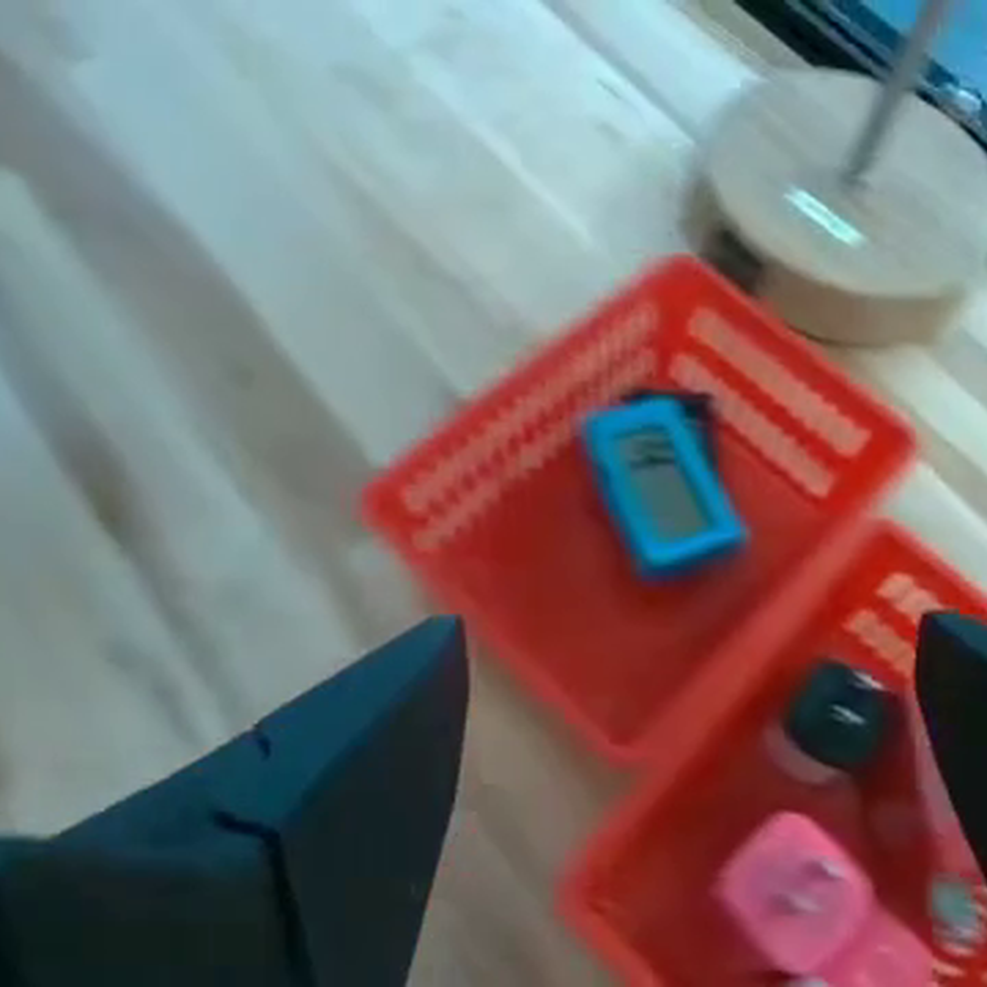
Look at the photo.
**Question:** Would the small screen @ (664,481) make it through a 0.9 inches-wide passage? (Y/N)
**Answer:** N

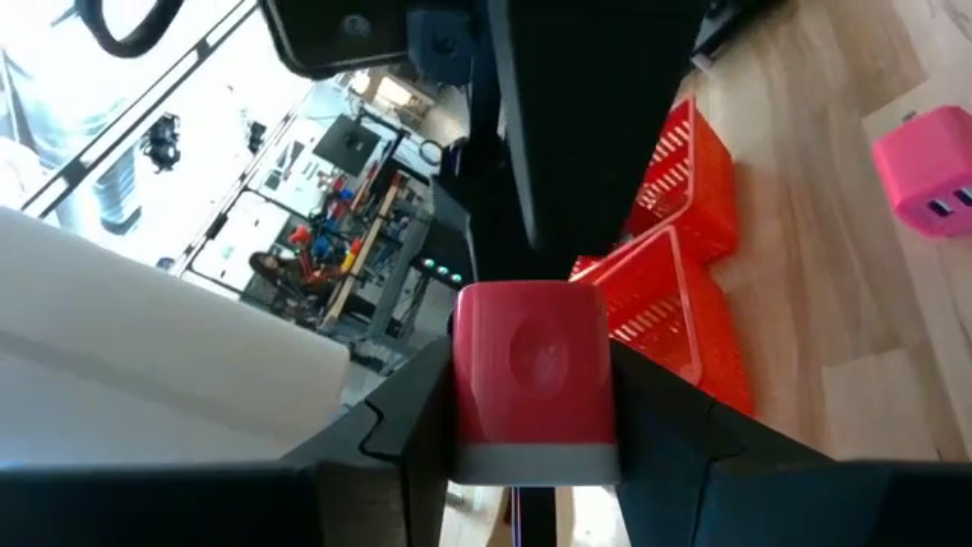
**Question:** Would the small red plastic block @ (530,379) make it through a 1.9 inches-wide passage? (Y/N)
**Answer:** Y

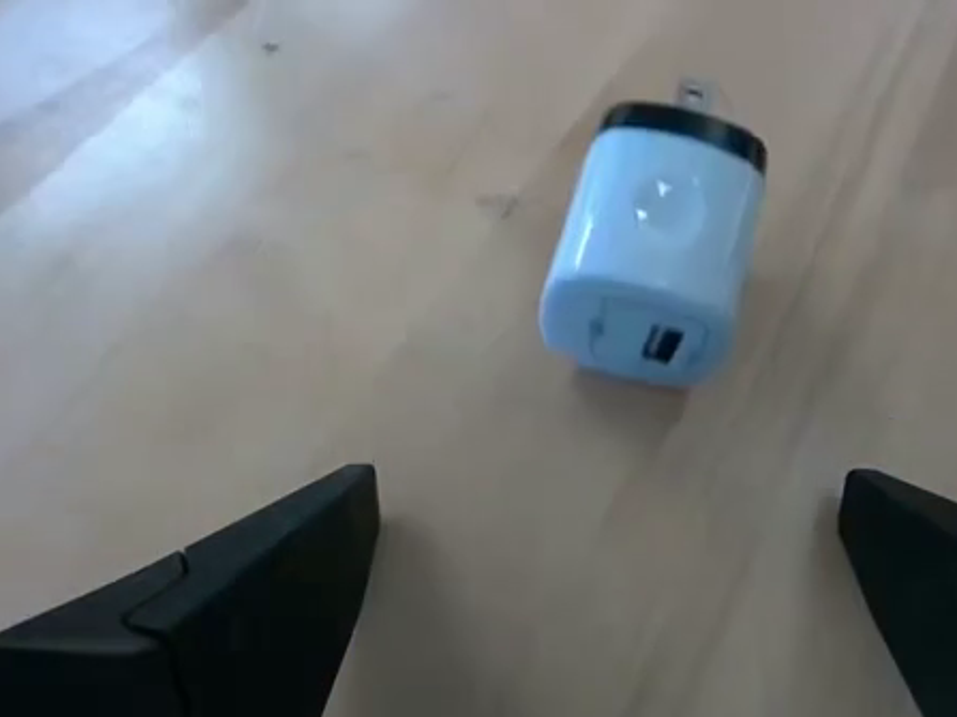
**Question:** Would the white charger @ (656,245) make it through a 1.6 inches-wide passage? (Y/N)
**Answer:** Y

